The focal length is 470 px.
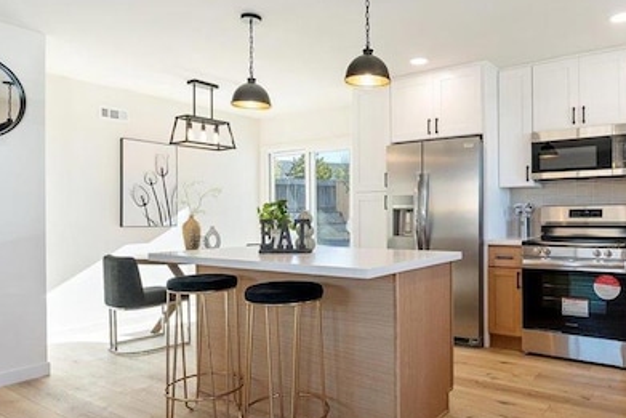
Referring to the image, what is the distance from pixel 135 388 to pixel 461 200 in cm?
279

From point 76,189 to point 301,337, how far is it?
3364mm

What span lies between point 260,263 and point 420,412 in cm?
111

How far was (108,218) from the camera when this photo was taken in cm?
519

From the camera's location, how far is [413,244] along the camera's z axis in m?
4.18

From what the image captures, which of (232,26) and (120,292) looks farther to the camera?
(120,292)

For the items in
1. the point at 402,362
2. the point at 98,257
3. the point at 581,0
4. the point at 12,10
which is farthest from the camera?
the point at 98,257

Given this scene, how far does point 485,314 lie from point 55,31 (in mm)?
3910

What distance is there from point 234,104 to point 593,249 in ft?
9.06

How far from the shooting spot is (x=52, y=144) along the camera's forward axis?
4.85 m

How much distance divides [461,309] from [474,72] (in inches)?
80.6

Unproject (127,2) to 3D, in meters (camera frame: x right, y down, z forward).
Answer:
(-1.11, -1.27, 3.15)

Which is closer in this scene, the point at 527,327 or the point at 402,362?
the point at 402,362

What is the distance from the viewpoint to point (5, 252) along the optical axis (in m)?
3.57

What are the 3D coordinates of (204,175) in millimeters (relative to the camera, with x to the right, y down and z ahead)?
(-1269, -402, 6004)

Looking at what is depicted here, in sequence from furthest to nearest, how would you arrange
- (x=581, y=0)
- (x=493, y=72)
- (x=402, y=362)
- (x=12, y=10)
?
(x=493, y=72), (x=12, y=10), (x=581, y=0), (x=402, y=362)

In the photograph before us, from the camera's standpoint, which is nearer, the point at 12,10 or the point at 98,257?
the point at 12,10

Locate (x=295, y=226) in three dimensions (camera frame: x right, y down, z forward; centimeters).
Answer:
(-9, 11, 292)

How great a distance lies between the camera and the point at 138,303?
4.09m

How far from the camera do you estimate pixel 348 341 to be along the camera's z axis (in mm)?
2379

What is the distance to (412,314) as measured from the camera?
7.48 ft

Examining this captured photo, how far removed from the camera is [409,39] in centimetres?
351

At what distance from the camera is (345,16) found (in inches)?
124
